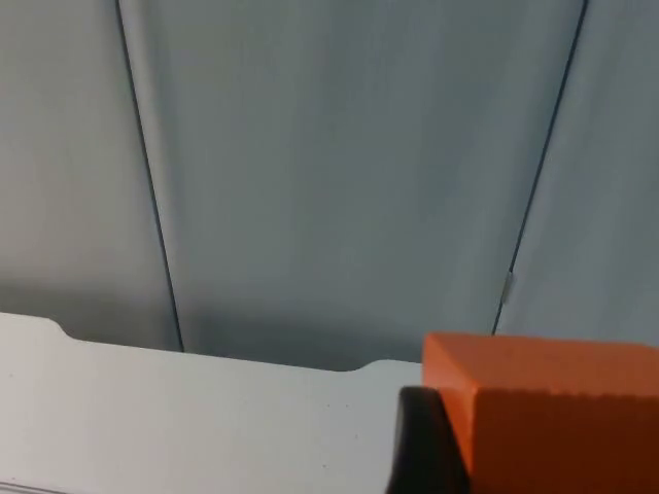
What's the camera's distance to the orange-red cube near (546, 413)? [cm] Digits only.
9.3
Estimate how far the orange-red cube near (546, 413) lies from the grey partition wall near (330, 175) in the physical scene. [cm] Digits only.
56.3
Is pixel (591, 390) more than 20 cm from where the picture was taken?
no
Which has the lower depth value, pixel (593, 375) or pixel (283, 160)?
pixel (593, 375)
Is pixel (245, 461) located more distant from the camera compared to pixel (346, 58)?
yes
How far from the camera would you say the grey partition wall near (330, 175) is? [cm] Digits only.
64.3
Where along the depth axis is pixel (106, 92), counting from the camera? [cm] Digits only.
62.8
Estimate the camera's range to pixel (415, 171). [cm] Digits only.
62.3
